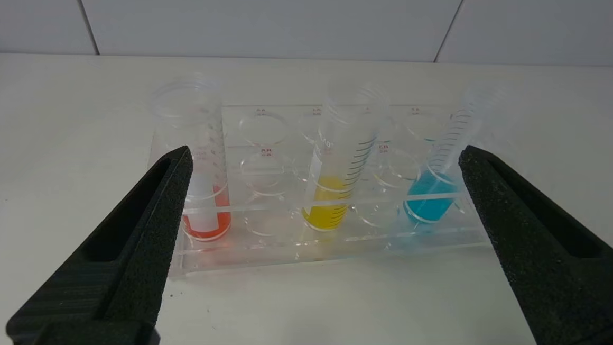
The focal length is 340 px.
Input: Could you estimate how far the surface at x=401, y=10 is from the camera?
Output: I'd say 15.2 in.
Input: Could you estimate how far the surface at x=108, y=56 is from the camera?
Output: I'd say 14.4 in.
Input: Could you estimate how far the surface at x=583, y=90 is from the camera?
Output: I'd say 18.0 in.
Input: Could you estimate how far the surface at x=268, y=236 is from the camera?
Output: I'd say 9.8 in.
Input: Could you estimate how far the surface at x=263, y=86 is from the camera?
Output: I'd say 14.5 in.
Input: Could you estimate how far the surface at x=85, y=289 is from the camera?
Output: I'd say 2.6 in.
